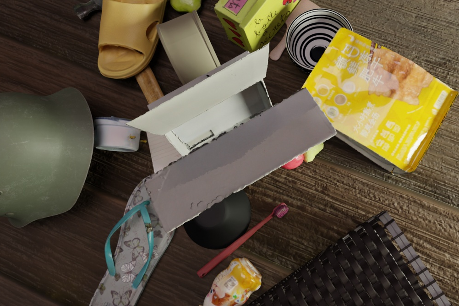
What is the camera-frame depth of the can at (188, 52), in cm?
75.1
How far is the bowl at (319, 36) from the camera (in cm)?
76.5
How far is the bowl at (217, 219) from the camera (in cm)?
71.7
